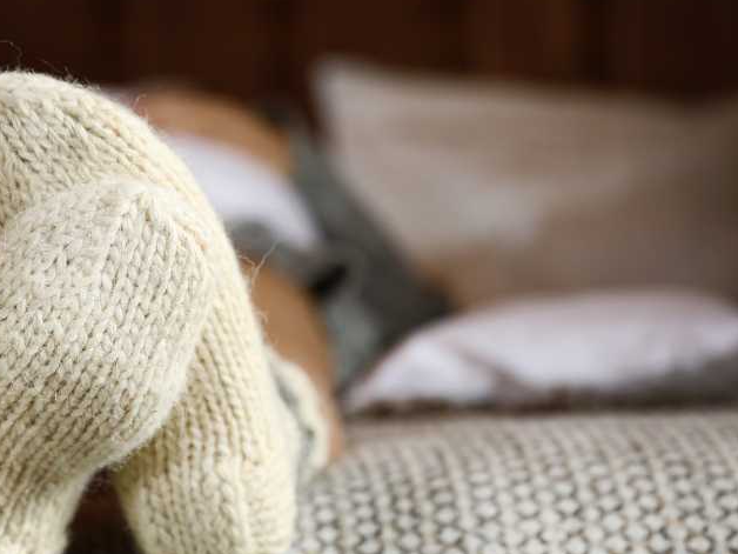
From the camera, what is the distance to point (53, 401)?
17.1 inches

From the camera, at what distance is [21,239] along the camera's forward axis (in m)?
0.44

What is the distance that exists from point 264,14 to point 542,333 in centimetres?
102

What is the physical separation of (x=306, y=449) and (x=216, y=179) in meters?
0.40

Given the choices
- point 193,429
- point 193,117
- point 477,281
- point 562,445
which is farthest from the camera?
point 477,281

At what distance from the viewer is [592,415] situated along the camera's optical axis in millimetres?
815

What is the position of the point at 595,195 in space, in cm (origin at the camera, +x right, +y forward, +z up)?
(26, 137, 10)

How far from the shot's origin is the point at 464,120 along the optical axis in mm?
1484

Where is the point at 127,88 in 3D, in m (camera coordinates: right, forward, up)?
(-0.32, 1.53, 0.25)

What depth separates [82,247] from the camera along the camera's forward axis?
1.42 ft

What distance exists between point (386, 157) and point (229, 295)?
986 mm

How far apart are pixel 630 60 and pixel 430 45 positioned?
31 centimetres

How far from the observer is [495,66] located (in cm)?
177

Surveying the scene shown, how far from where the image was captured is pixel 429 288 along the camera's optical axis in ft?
4.06

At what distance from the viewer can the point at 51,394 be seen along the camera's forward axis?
1.42ft

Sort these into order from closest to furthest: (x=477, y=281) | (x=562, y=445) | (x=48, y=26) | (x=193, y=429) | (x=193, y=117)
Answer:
1. (x=193, y=429)
2. (x=562, y=445)
3. (x=193, y=117)
4. (x=477, y=281)
5. (x=48, y=26)

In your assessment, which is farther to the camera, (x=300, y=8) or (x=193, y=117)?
(x=300, y=8)

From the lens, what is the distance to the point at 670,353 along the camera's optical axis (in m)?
0.84

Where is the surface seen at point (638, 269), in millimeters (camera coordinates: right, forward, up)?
(306, 1338, 8)

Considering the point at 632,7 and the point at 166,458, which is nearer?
the point at 166,458

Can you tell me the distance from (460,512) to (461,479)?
2 cm

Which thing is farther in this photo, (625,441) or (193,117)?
(193,117)

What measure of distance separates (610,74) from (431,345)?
3.46 ft
